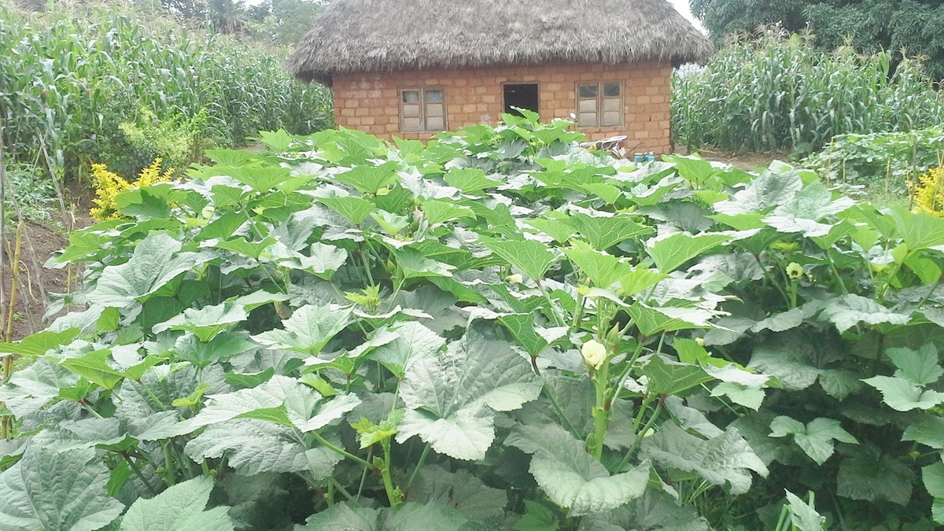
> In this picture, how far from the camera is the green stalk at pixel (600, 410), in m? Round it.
Looks like 1.40 metres.
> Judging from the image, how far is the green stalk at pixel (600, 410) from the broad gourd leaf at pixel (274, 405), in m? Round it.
Somewhere around 0.51 metres.
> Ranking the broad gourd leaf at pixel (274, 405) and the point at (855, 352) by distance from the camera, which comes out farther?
The point at (855, 352) is the farther one.
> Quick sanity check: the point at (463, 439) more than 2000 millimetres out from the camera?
No.
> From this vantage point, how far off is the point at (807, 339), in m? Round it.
Roughly 1.70 metres from the viewpoint.
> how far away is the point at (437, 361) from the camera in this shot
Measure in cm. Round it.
I'd say 140 centimetres.
